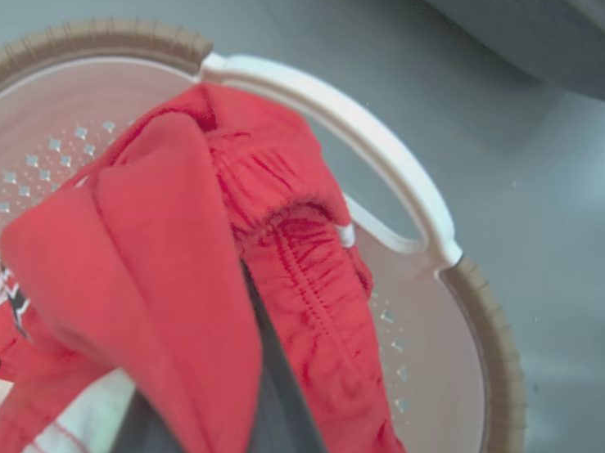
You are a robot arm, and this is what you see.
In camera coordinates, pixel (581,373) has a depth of 13.8 in.
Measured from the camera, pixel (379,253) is 6.6 in away.
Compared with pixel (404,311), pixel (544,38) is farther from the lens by 4.6 in.
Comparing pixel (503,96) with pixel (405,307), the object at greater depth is pixel (503,96).
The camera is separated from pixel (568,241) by 14.7 in.
